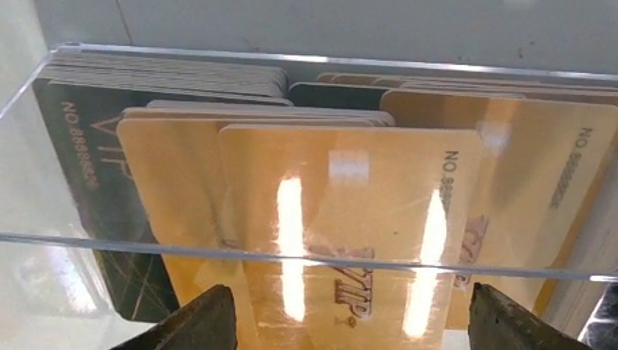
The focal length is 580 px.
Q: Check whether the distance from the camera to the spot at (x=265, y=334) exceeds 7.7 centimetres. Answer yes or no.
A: yes
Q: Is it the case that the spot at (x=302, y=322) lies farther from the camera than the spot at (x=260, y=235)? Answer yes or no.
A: yes
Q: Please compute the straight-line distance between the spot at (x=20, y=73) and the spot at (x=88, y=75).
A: about 2.8 centimetres
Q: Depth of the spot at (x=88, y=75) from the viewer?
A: about 13.4 centimetres
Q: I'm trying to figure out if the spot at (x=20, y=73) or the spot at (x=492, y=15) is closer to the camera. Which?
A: the spot at (x=492, y=15)
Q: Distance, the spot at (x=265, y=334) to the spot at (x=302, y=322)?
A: about 1.2 centimetres
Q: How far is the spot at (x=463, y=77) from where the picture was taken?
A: about 13.8 centimetres
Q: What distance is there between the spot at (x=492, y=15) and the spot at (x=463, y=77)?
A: about 1.6 centimetres
